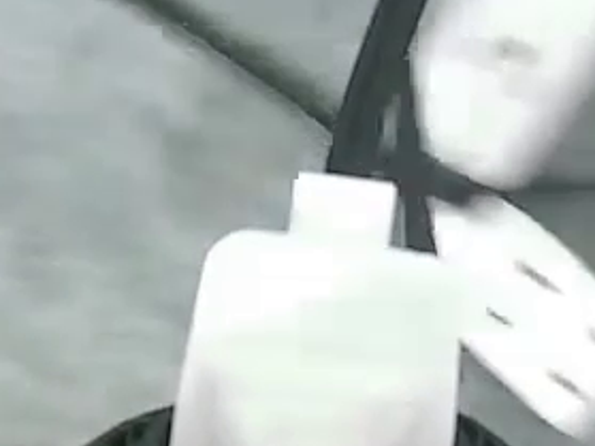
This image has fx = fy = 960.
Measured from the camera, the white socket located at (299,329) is 11.3 centimeters away.
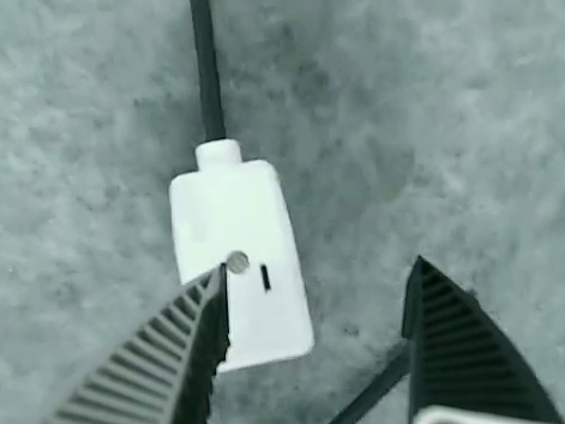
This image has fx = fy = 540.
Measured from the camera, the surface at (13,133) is 15.0 centimeters away.
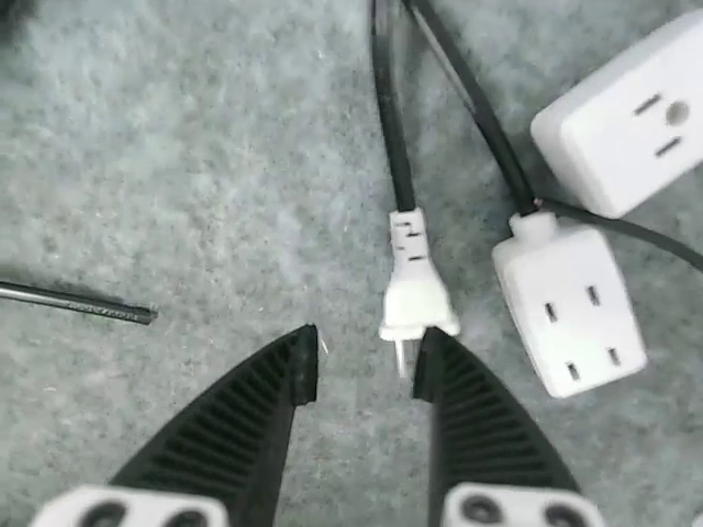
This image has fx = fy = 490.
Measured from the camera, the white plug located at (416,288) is 15.1 centimeters away.
